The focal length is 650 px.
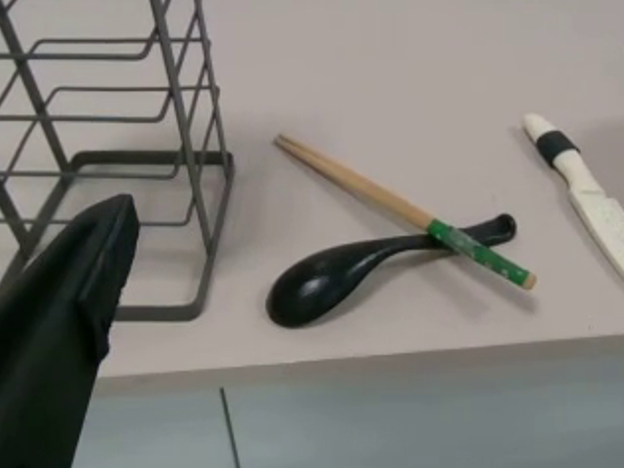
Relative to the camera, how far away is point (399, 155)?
482 millimetres

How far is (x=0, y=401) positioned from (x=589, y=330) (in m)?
0.328

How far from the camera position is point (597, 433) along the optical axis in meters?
0.429

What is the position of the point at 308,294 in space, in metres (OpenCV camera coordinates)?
(-0.002, 0.033, 0.352)

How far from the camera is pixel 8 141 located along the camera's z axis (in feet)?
1.682

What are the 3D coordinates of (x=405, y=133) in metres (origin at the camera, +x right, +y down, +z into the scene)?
(0.072, -0.078, 0.503)

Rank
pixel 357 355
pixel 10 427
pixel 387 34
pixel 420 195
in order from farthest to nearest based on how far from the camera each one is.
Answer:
pixel 387 34
pixel 420 195
pixel 357 355
pixel 10 427

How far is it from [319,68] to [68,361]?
0.527 metres

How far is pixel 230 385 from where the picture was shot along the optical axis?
1.122ft

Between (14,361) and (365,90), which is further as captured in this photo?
(365,90)

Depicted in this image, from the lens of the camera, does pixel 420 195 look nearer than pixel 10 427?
No

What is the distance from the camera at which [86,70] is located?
0.604m

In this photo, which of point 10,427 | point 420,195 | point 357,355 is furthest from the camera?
point 420,195

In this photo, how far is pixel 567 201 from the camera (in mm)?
433

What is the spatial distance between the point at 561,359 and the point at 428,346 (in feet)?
0.250

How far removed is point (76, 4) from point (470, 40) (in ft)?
1.404

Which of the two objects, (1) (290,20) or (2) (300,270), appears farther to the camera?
(1) (290,20)

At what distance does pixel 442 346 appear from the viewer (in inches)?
13.47

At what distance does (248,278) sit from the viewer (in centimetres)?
38.7

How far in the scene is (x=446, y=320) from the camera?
0.356 metres

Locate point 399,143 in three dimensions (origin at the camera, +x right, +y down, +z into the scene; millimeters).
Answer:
(66, -69, 494)

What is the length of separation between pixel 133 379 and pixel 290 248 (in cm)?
12.3

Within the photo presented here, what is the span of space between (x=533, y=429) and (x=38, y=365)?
0.396 meters
